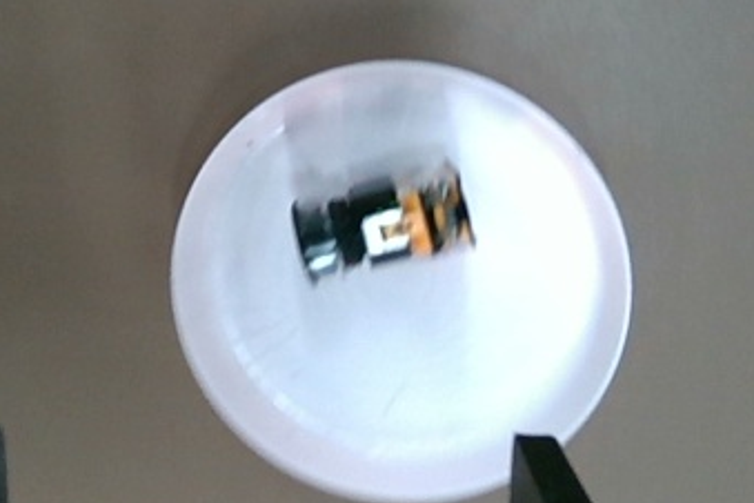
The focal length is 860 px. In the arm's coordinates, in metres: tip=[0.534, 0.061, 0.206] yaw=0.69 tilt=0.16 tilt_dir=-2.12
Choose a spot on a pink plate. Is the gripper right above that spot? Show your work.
Pink plate: at (274, 361)
Going straight down, the gripper lands at: (355, 229)
Error right in the picture ≈ -0.038 m
Error up in the picture ≈ -0.070 m
Picture right, in the arm's axes = (cos(yaw), sin(yaw)) = (cos(0.69), sin(0.69)) = (0.771, 0.637)
Picture up, in the arm's axes = (-sin(yaw), cos(yaw)) = (-0.637, 0.771)
Move = error right × picture right + error up × picture up = -0.038 × (0.771, 0.637) + (-0.070) × (-0.637, 0.771) = (0.015, -0.078) m
New position = tip + move = (0.534, 0.061) + (0.015, -0.078) = (0.549, -0.017) m
Distance to move = √(0.015² + (-0.078)²) = 0.079 m
Lined up (within 0.02 m)? 0.079 ≥ 0.02, so no
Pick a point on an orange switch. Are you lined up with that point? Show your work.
Orange switch: at (381, 225)
Going straight down, the gripper lands at: (355, 229)
Error right in the picture ≈ 0.010 m
Error up in the picture ≈ 0.001 m
Picture right, in the arm's axes = (cos(yaw), sin(yaw)) = (cos(0.69), sin(0.69)) = (0.771, 0.637)
Picture up, in the arm's axes = (-sin(yaw), cos(yaw)) = (-0.637, 0.771)
Move = error right × picture right + error up × picture up = 0.010 × (0.771, 0.637) + 0.001 × (-0.637, 0.771) = (0.007, 0.007) m
New position = tip + move = (0.534, 0.061) + (0.007, 0.007) = (0.541, 0.068) m
Distance to move = √(0.007² + 0.007²) = 0.010 m
Lined up (within 0.02 m)? 0.010 < 0.02, so yes
